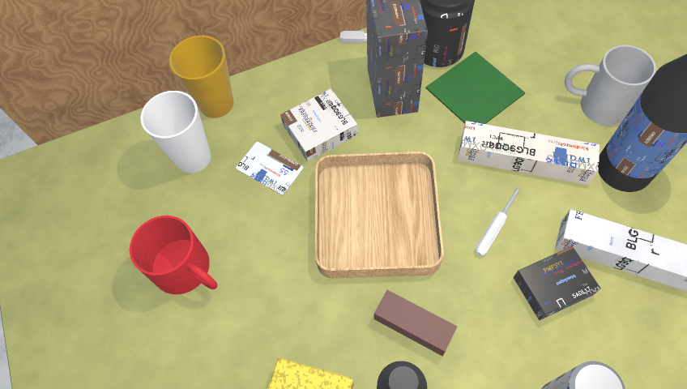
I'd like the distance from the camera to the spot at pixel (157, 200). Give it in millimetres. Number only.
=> 825
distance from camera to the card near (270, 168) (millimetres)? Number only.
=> 839
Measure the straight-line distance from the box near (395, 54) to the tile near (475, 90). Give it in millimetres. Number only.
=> 190
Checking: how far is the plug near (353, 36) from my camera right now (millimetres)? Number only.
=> 927
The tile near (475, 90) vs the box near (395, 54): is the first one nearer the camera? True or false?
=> False.
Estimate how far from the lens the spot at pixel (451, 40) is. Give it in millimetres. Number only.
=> 848
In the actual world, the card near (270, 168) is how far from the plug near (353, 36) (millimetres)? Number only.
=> 264
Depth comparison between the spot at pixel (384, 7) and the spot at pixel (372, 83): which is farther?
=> spot at pixel (372, 83)
